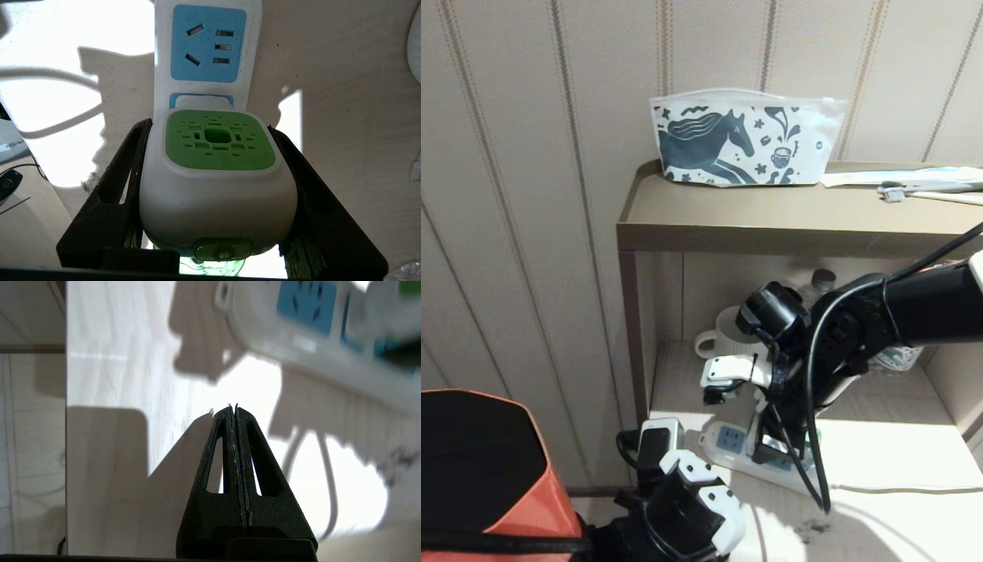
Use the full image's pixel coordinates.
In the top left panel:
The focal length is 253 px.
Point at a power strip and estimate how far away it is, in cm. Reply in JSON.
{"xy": [207, 51], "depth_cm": 13.9}
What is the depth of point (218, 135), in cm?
9.5
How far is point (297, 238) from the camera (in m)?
0.079
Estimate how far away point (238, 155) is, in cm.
8.4
